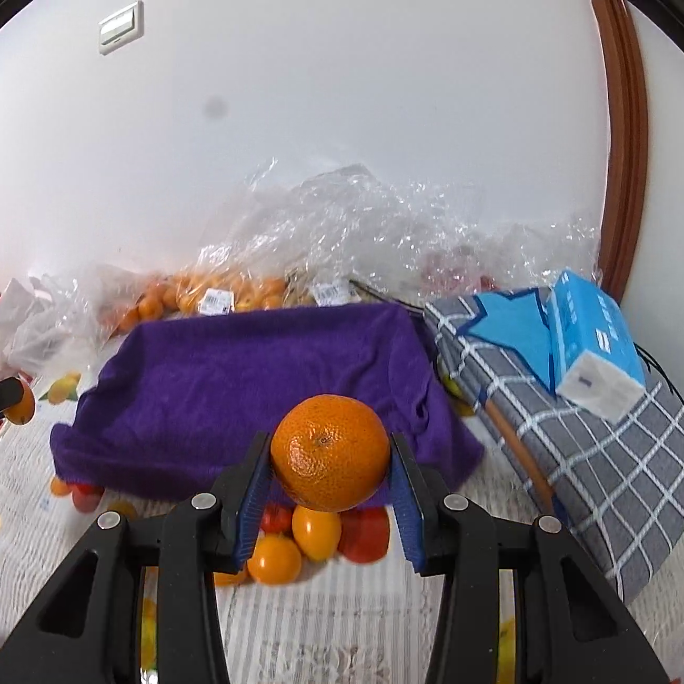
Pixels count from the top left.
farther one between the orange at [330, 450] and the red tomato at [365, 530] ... The red tomato
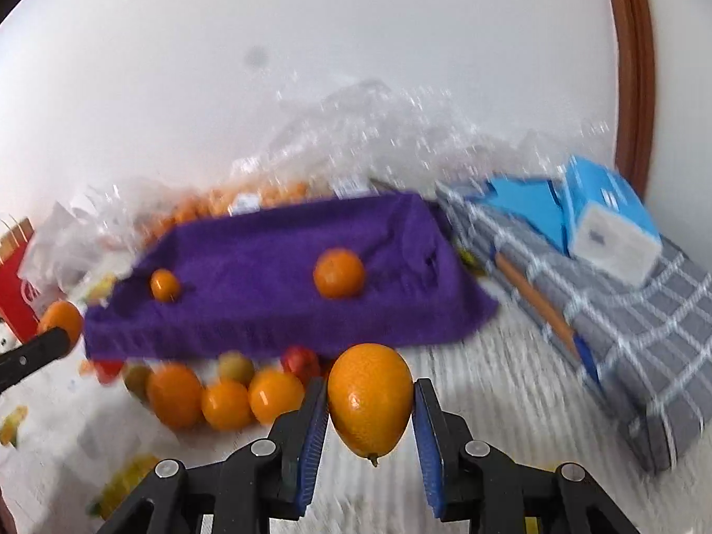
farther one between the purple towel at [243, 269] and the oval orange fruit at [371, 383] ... The purple towel
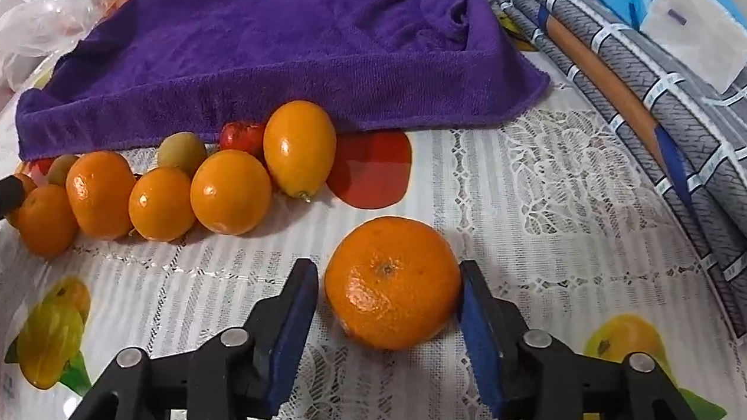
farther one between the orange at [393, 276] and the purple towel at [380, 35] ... The purple towel
